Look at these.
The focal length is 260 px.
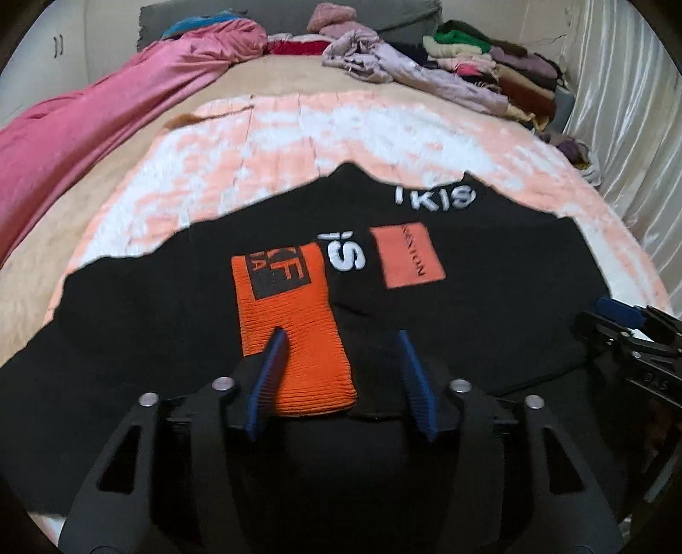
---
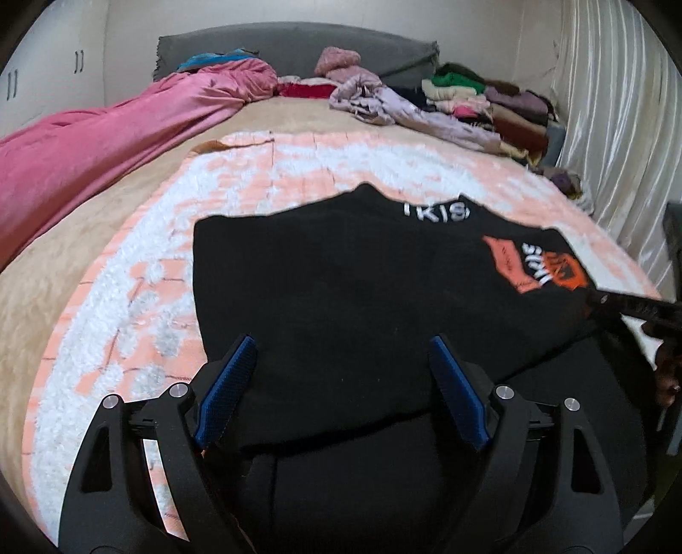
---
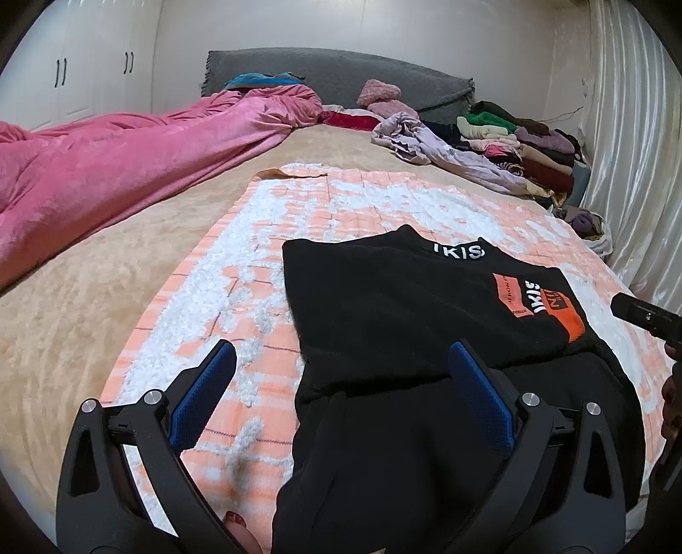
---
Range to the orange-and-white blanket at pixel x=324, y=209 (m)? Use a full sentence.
Relative to the camera, the orange-and-white blanket at pixel x=324, y=209 sits at a depth of 0.398 m.
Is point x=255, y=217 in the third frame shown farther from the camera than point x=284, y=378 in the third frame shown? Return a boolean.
True
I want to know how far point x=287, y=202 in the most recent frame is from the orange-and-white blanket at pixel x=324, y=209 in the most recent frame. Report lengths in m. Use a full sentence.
Going straight from point x=287, y=202 in the most recent frame to the orange-and-white blanket at pixel x=324, y=209 in the most recent frame covers 0.063 m.
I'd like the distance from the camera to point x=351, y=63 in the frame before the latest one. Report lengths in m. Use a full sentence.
Point x=351, y=63 in the frame before the latest one has a depth from the camera of 1.275 m.
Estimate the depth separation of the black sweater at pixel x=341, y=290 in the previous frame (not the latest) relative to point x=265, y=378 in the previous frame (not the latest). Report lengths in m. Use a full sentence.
With point x=265, y=378 in the previous frame (not the latest) set to zero depth, the black sweater at pixel x=341, y=290 in the previous frame (not the latest) sits at 0.037 m.
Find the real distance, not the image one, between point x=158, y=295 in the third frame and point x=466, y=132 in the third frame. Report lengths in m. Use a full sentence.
Point x=466, y=132 in the third frame lies at a distance from point x=158, y=295 in the third frame of about 2.065 m.
